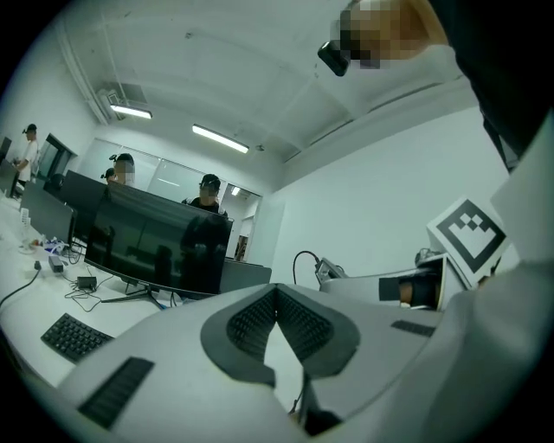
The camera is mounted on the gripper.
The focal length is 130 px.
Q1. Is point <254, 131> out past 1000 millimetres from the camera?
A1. yes

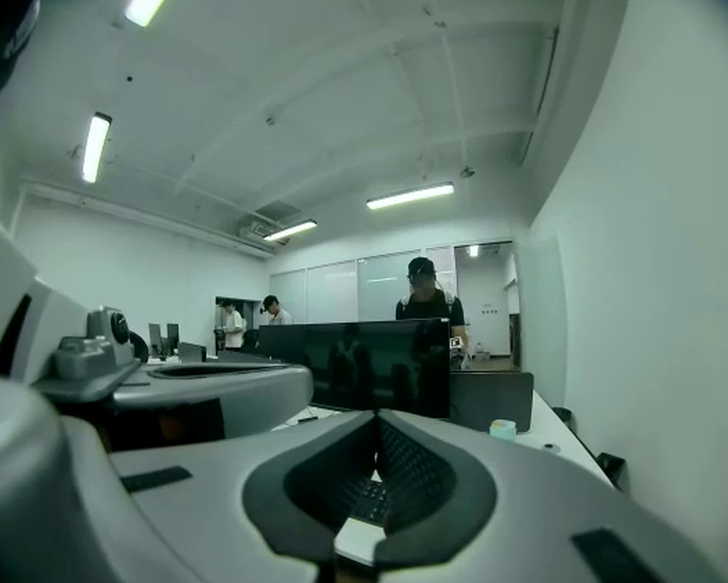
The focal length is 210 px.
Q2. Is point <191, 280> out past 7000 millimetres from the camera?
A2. no

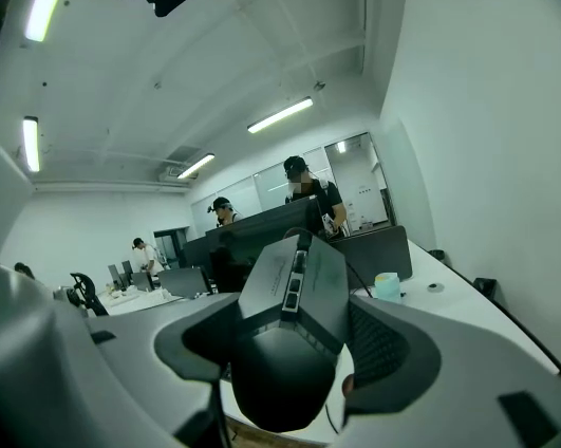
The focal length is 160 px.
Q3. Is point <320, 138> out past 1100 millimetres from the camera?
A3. yes

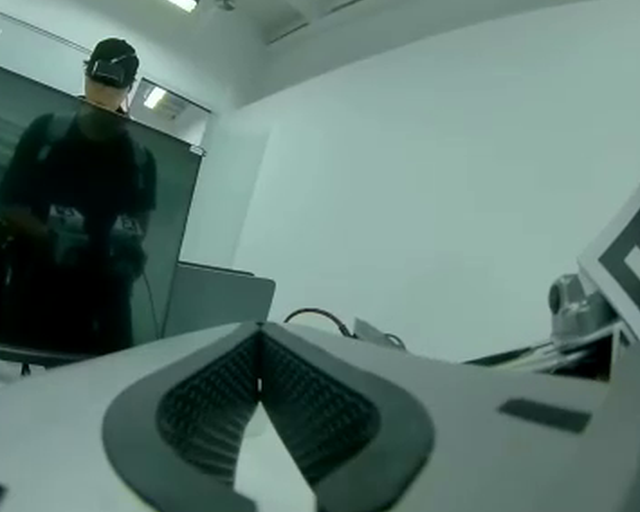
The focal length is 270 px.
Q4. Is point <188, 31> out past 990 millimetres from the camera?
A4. yes

